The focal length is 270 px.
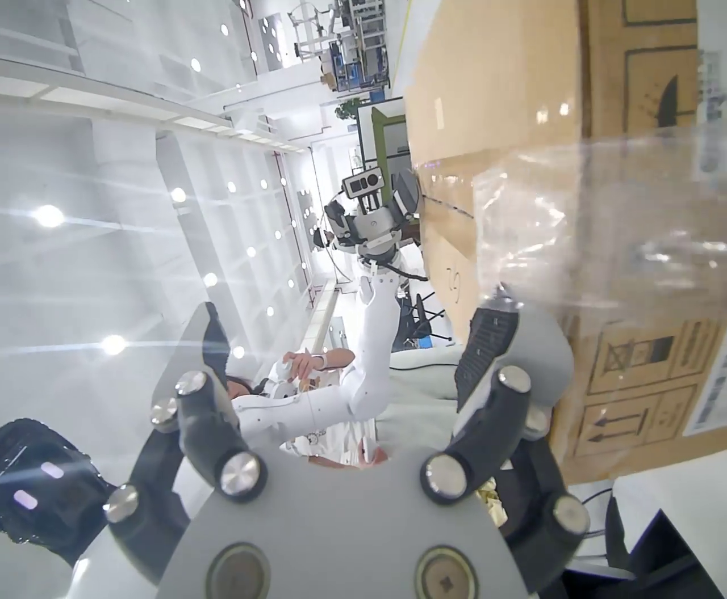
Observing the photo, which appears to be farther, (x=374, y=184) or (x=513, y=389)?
(x=374, y=184)

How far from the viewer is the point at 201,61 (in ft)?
16.361

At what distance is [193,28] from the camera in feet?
15.575

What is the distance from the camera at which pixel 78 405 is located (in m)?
2.777

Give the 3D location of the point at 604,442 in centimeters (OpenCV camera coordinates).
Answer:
(10.5, 6.3, 10.2)

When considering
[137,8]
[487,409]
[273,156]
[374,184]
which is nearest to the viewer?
[487,409]

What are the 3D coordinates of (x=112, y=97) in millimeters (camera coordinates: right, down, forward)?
(-3055, -2458, 3203)

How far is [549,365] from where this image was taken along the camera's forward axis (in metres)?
0.073

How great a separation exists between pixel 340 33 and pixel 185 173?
4.038 metres

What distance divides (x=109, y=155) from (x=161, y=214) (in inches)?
39.18

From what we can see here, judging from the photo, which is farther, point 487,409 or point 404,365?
point 404,365

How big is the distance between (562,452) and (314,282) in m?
7.765

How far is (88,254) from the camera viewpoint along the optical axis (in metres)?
3.130

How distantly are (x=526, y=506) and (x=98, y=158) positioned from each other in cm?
501.4

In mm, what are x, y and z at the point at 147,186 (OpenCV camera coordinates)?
(-3112, -1565, 4020)

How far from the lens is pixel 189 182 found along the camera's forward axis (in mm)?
4922

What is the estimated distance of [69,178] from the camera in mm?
2996

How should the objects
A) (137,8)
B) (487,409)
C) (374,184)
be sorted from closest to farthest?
1. (487,409)
2. (374,184)
3. (137,8)

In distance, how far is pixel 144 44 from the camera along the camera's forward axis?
3790mm

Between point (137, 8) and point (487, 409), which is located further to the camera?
point (137, 8)

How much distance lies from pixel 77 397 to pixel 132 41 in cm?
491.5

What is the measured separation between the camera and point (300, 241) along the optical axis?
25.364ft

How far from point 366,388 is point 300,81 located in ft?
24.147
